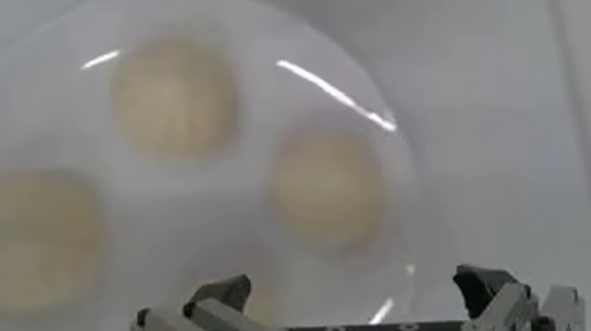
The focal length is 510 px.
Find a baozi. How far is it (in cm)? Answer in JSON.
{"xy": [327, 186], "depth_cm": 37.7}
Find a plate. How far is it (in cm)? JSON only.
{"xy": [5, 90], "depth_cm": 31.0}
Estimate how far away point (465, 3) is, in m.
0.475
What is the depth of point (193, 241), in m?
0.338
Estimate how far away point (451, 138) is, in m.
0.439
